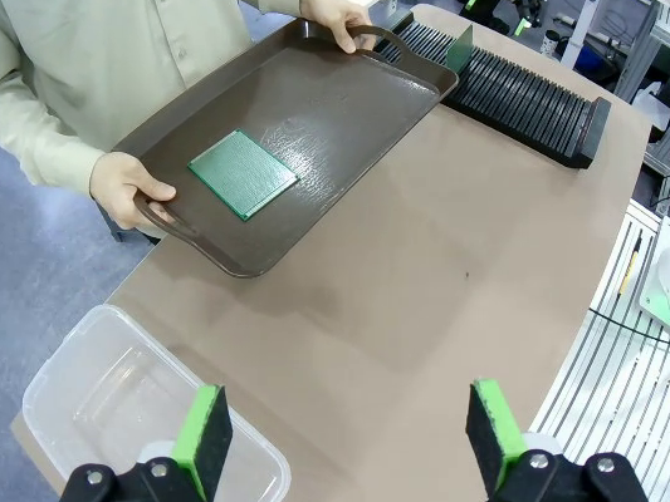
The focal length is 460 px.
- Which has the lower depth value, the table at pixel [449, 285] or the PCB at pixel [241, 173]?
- Going with the PCB.
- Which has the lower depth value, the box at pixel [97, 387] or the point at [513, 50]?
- Going with the box at pixel [97, 387].
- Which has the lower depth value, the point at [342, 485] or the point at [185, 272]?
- Going with the point at [342, 485].
